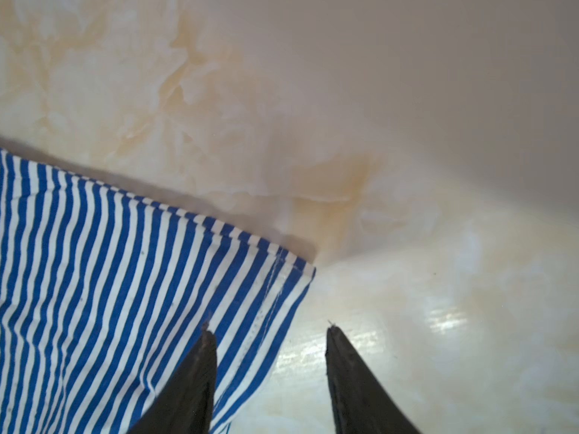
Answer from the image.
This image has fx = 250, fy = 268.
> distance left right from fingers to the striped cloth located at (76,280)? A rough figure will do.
That's 0.12 m left.
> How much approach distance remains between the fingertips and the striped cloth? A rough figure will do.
I'd say 0.05 m.
